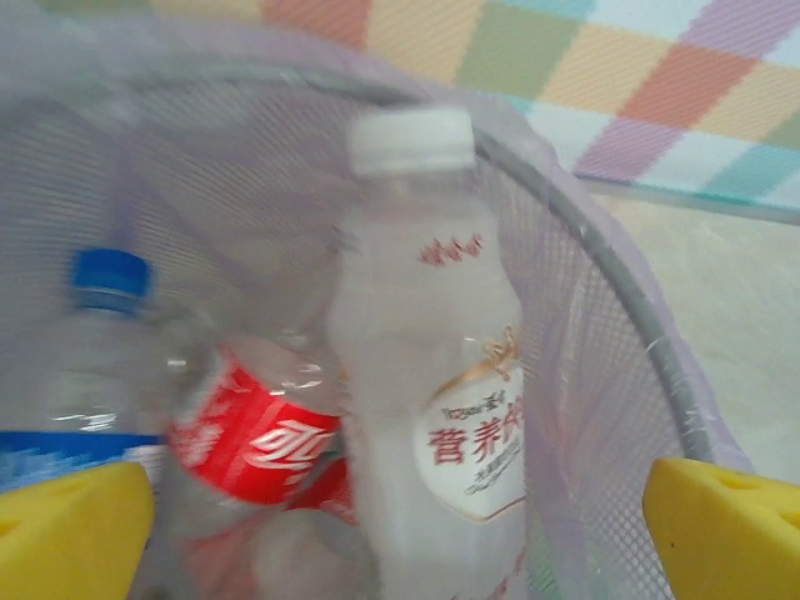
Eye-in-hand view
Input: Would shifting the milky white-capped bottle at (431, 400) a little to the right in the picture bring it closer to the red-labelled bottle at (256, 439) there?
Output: no
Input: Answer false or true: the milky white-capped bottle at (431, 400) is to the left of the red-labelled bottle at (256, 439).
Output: false
